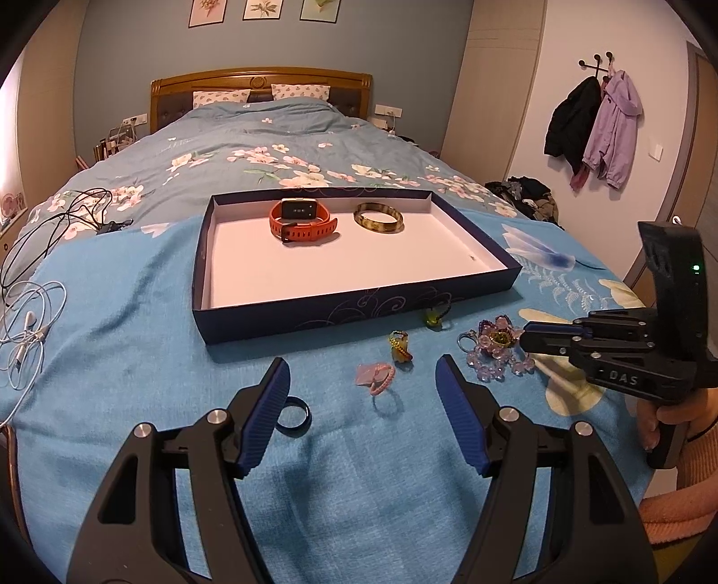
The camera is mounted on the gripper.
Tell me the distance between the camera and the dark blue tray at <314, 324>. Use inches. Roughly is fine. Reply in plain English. Looks like 7 inches.
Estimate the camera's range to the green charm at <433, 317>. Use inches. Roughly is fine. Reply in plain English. Looks like 8 inches.
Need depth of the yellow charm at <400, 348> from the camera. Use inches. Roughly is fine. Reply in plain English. About 7 inches.
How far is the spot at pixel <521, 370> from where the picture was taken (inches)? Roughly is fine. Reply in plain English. It's 7 inches away.
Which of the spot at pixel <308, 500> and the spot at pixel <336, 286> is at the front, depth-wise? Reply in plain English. The spot at pixel <308, 500>, I think.
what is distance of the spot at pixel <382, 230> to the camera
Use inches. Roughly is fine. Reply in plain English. Its depth is about 12 inches.
